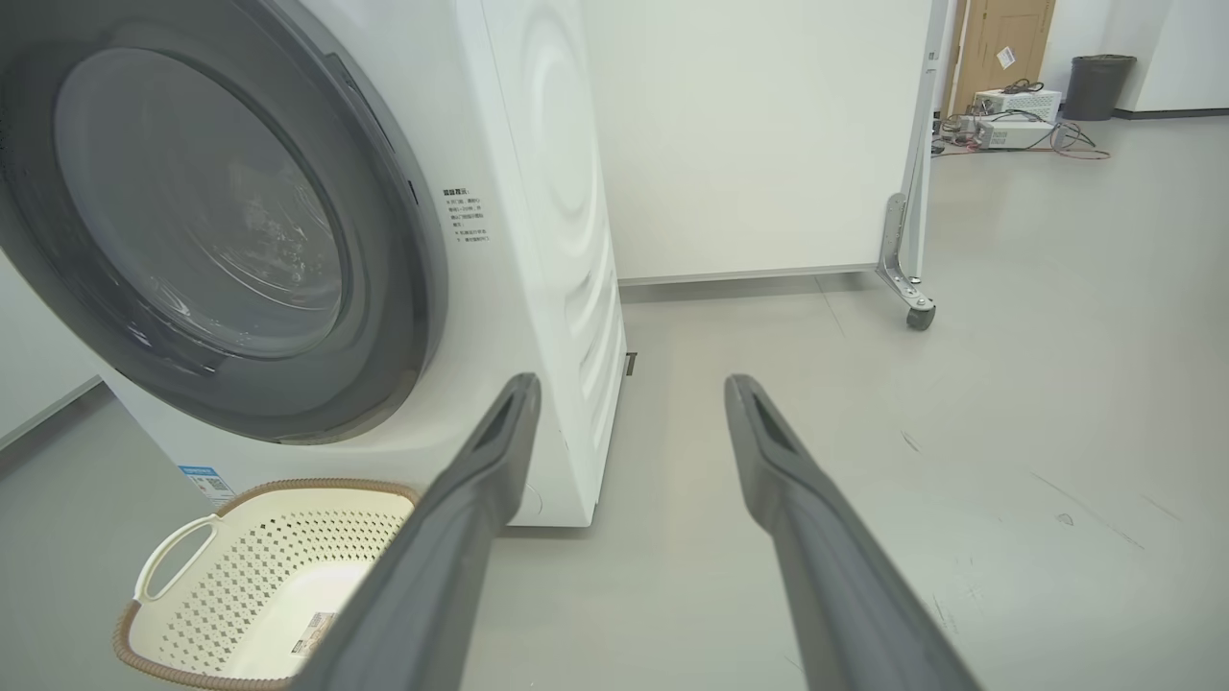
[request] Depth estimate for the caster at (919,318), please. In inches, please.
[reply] It's about 37.1 inches away.
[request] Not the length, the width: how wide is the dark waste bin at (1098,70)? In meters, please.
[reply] Something like 0.223 meters.
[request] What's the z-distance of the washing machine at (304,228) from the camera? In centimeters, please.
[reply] 47.0 centimeters, roughly.
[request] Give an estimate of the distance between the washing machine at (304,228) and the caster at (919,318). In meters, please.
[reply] ~1.035 meters
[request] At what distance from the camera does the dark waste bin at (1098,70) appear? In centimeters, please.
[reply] 192.4 centimeters, roughly.
